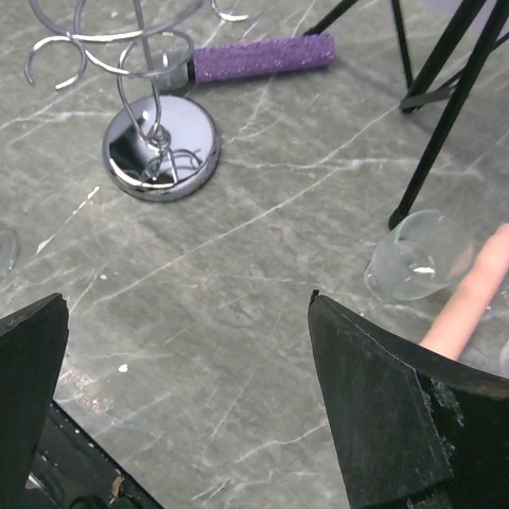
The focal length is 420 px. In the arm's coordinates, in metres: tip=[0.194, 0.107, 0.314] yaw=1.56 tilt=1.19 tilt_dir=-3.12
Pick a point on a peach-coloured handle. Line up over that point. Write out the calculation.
Peach-coloured handle: pixel (446, 338)
Spot straight below the gripper: (226, 358)
Gap right in the picture ≈ 0.218 m
Gap up in the picture ≈ 0.015 m
Picture right, in the arm's axes = (cos(yaw), sin(yaw)) = (cos(1.56), sin(1.56)) = (0.011, 1.000)
Picture up, in the arm's axes = (-sin(yaw), cos(yaw)) = (-1.000, 0.011)
Move = gap right * picture right + gap up * picture up = 0.218 * (0.011, 1.000) + 0.015 * (-1.000, 0.011) = (-0.013, 0.218) m
Goal = tip + move = (0.194, 0.107) + (-0.013, 0.218) = (0.181, 0.325) m
Length of the move = sqrt((-0.013)^2 + 0.218^2) = 0.218 m
Already lined up (within 0.02 m)? 0.218 >= 0.02, so no
